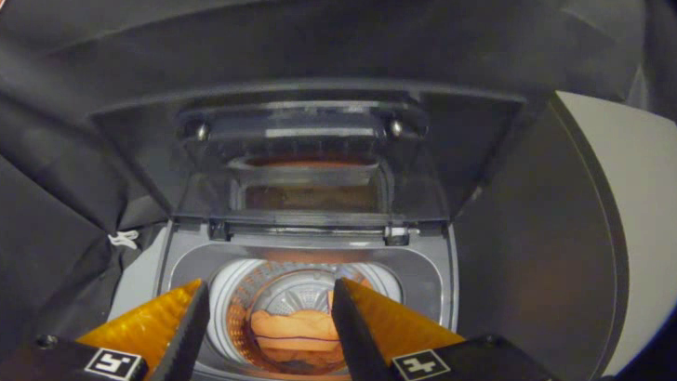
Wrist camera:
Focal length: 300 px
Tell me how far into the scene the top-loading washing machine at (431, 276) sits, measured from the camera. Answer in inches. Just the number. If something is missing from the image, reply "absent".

12.7

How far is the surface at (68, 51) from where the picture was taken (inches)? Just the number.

12.2

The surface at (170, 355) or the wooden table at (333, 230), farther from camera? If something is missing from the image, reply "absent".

absent

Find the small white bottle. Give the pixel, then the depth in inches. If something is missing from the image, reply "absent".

absent

